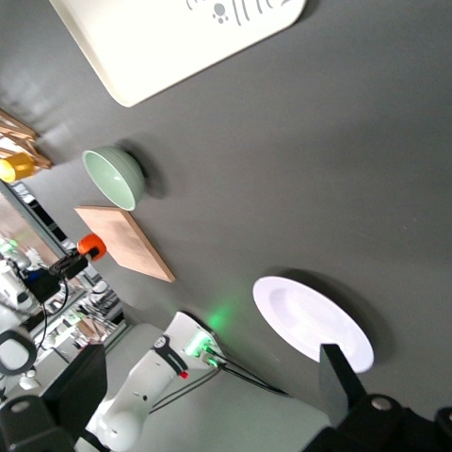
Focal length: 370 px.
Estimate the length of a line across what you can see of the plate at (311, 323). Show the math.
True size ≈ 21.6 cm
Edges: (254, 285), (372, 364)
Apparent size = √((372 − 254)² + (364 − 285)²) = 142 px
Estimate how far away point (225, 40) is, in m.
0.37
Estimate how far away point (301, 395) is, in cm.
96.2
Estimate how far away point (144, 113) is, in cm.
55.4
